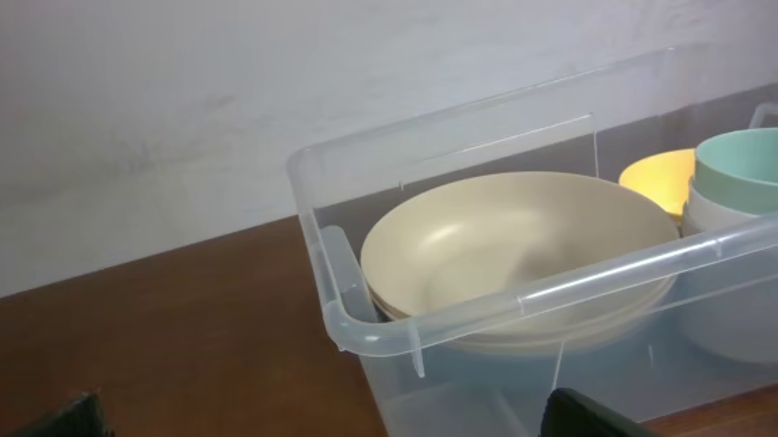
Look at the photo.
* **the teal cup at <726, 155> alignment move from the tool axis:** 8.9 inches to the right, then 0.4 inches up
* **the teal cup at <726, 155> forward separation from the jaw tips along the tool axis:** 7.3 inches
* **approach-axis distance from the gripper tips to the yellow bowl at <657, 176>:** 11.5 inches
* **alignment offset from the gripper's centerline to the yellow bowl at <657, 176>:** 10.6 inches to the right, then 1.3 inches down
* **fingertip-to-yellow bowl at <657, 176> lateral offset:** 10.6 inches to the right
